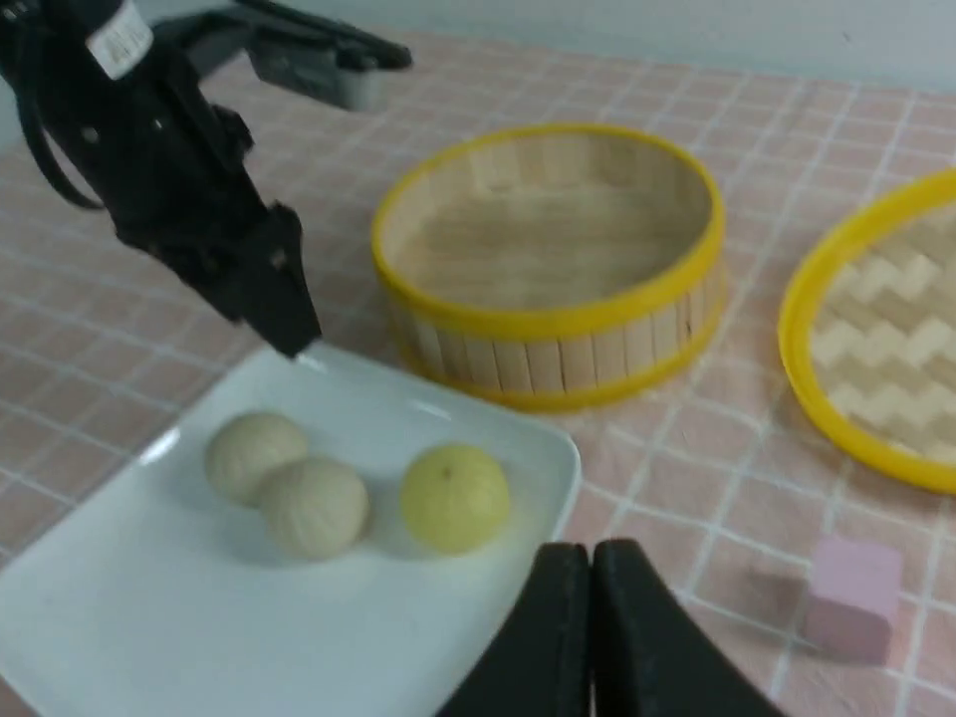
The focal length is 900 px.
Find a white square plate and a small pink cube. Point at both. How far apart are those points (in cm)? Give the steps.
White square plate: at (152, 618), depth ≈ 45.2 cm
Small pink cube: at (855, 574), depth ≈ 38.5 cm
Offset in the image plane ≈ 32.9 cm
Depth offset = 45.2 - 38.5 = 6.7 cm
Distance = √(offset in the image plane² + depth offset²) = √(32.9² + 6.7²) = 33.6 cm
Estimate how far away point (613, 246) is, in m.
0.61
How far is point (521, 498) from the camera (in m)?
0.47
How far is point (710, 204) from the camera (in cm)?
56.2
